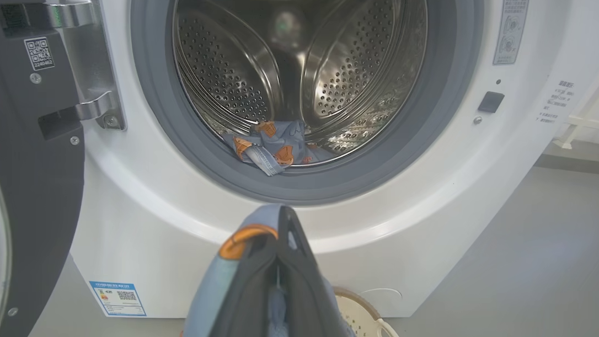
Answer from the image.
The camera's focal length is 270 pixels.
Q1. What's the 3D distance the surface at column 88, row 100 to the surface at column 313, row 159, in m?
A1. 0.265 m

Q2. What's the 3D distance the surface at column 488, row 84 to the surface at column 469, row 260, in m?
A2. 0.554 m

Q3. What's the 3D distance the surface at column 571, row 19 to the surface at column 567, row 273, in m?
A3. 0.755 m

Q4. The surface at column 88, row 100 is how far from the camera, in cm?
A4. 21.7 cm

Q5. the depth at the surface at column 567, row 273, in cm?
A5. 69.4 cm

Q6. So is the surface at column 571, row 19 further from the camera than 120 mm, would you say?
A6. Yes

